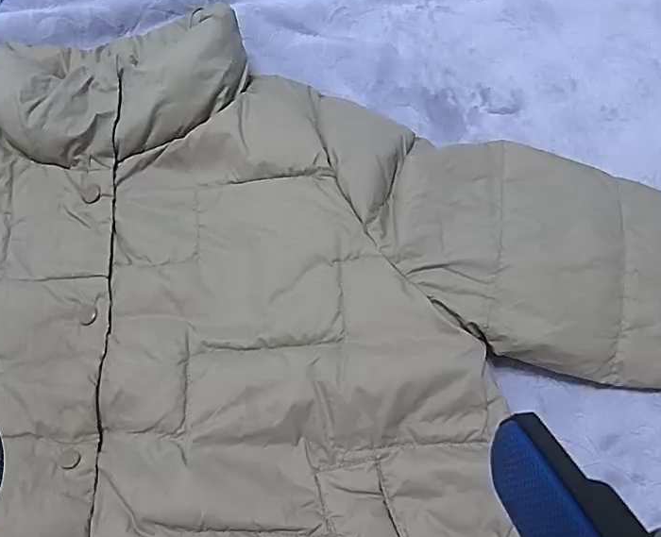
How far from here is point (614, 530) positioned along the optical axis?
0.07 m

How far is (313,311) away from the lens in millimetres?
369

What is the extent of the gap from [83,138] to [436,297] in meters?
0.29

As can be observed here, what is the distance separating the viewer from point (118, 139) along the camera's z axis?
16.48 inches

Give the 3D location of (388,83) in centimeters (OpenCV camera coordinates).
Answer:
(5.3, -15.9, 48.6)

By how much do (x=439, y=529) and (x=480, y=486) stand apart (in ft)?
0.11

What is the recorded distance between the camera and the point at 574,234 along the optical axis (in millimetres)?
389

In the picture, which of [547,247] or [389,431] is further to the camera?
[547,247]

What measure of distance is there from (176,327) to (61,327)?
8.1 centimetres

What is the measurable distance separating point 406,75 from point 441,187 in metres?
0.14

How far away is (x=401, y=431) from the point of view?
0.34 meters

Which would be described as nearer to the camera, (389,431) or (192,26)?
(389,431)

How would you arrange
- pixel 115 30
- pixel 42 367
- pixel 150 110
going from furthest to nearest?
1. pixel 115 30
2. pixel 150 110
3. pixel 42 367

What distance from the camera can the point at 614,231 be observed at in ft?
1.29

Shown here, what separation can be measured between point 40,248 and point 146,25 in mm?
261

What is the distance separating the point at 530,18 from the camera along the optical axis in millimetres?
535

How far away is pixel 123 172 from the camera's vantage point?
1.394 ft

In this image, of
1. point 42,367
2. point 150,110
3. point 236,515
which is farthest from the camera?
point 150,110

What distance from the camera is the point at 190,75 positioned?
0.42 m

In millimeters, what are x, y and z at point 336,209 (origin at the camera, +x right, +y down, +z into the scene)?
(4, -41, 399)

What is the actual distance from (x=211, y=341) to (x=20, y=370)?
13.4 centimetres

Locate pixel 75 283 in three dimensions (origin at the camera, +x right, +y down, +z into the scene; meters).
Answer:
(-0.179, 0.011, 0.384)

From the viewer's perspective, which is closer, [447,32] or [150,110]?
[150,110]
